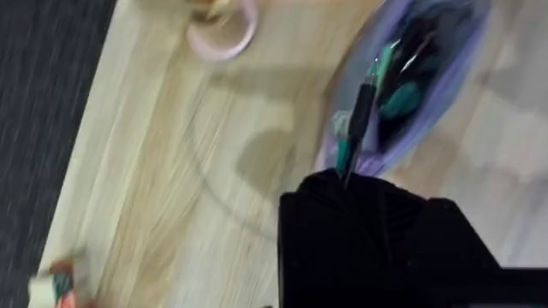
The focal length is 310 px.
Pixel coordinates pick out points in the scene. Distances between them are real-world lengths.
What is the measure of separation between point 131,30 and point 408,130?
0.344 m

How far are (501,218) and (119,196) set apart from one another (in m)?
0.472

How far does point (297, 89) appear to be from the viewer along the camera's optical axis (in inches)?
14.81

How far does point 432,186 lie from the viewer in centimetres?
37.2

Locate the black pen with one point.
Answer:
[360,115]

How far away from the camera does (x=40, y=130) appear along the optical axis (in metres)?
1.346

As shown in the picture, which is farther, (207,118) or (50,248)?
(50,248)

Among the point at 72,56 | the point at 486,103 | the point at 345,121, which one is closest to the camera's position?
the point at 345,121

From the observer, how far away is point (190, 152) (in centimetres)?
39.5

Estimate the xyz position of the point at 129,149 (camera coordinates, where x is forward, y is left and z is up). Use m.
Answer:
(0.402, 0.183, 0.010)

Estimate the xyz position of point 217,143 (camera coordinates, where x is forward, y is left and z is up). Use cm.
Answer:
(39.1, 6.8, 1.7)

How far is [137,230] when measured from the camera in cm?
40.9

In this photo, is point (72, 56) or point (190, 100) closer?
point (190, 100)

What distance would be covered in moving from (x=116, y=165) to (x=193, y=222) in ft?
0.410

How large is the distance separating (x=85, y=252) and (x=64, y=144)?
1.140 meters

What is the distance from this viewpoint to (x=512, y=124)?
35.8 centimetres

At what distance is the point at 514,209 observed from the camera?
36.6cm

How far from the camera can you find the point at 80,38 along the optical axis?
4.244ft
